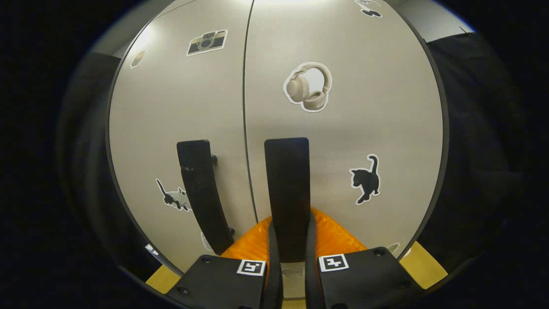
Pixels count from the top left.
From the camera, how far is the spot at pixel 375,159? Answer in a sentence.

The spot at pixel 375,159 is at a depth of 13.3 centimetres.

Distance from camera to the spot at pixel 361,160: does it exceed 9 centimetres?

Yes

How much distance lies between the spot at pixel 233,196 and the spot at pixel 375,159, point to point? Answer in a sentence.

The segment joining the spot at pixel 233,196 and the spot at pixel 375,159 has a length of 14.3 centimetres.

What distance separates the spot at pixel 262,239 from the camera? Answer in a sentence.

The depth of the spot at pixel 262,239 is 8.7 centimetres.

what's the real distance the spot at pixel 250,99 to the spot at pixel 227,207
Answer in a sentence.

The spot at pixel 250,99 and the spot at pixel 227,207 sit about 11.5 centimetres from each other.

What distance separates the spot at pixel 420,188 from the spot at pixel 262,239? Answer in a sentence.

The actual distance between the spot at pixel 420,188 and the spot at pixel 262,239 is close to 20.4 centimetres.

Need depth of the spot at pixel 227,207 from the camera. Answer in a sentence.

From the lens, the spot at pixel 227,207 is about 14.1 centimetres away.

